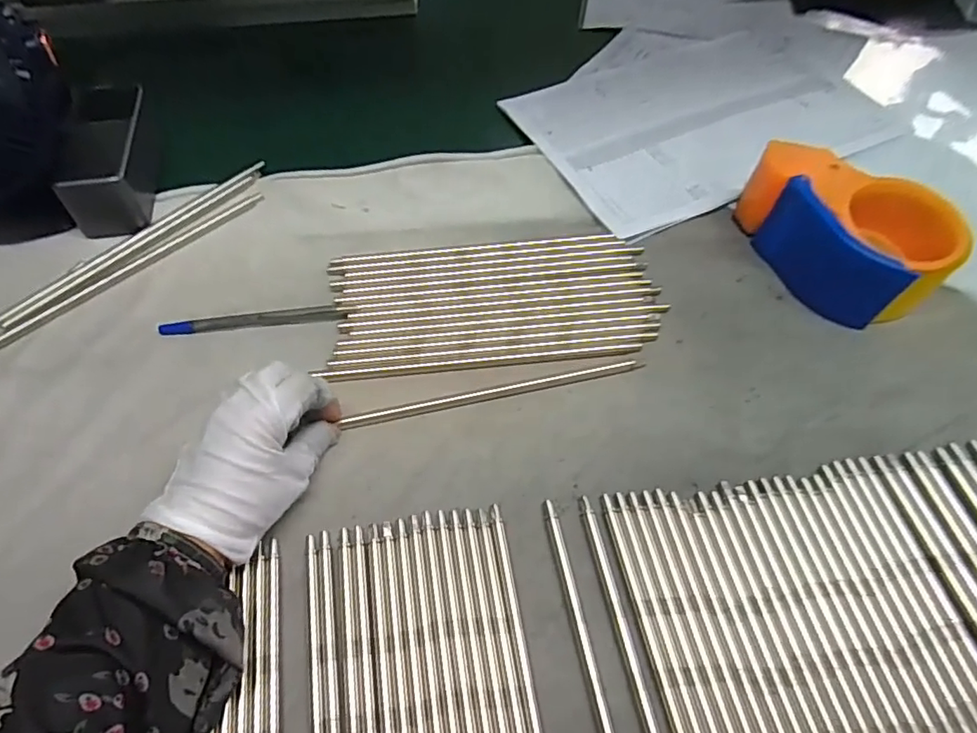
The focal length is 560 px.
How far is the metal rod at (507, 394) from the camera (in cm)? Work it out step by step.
Opposite edges: (339, 424), (640, 365)
Physical size: about 20.3 cm
Size in pixels = sqrt((640 - 339)^2 + (424 - 365)^2) = 307 px
Distance from the camera = focal length * physical size / size in pixels = 560 * 20.3 / 307 = 37.0 cm
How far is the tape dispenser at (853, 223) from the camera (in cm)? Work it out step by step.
Opposite edges: (758, 161), (964, 264)
Physical size: about 16.1 cm
Size in pixels = sqrt((964 - 758)^2 + (264 - 161)^2) = 230 px
Distance from the camera = focal length * physical size / size in pixels = 560 * 16.1 / 230 = 39.2 cm
